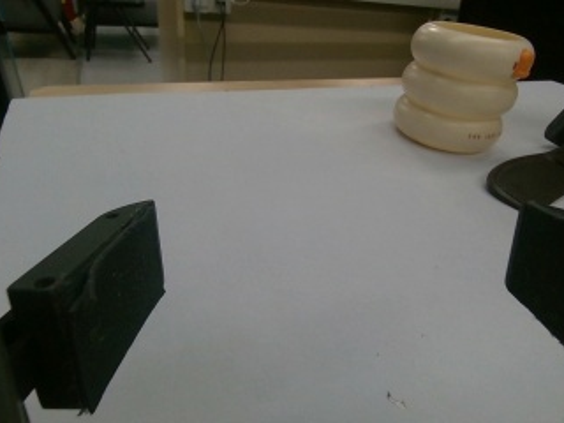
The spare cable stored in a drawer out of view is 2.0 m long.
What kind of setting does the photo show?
It shows an indoor room with a table in front and chair legs on the floor behind it.
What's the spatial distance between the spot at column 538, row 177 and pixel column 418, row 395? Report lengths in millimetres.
~244 millimeters
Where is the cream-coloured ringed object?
It is on the white tabletop, near the far right side.
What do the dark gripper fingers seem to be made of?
Black plastic or rubber
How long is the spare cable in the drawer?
2.0 m
